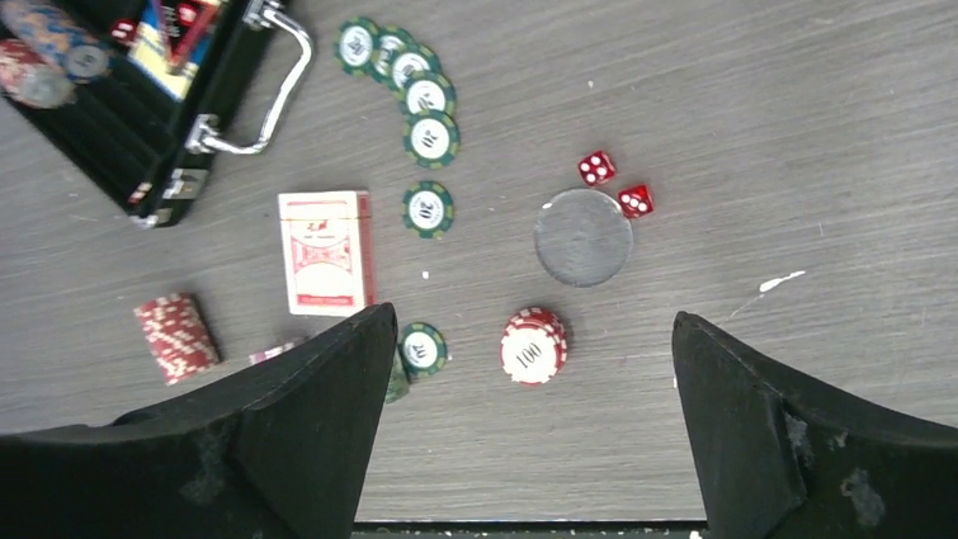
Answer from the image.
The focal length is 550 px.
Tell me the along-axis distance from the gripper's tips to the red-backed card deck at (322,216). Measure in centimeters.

About 19.2 cm.

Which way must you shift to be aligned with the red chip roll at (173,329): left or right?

Hmm, left.

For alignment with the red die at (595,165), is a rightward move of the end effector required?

yes

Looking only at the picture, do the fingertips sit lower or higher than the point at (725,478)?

The fingertips are higher in the picture.

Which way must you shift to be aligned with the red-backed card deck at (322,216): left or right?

For the red-backed card deck at (322,216), it's left.

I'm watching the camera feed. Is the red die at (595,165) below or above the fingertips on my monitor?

In the photo, the red die at (595,165) is above the fingertips.

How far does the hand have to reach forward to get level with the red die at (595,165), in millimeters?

Still 173 mm.

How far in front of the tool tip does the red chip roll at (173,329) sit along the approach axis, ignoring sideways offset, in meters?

Roughly 0.152 m.

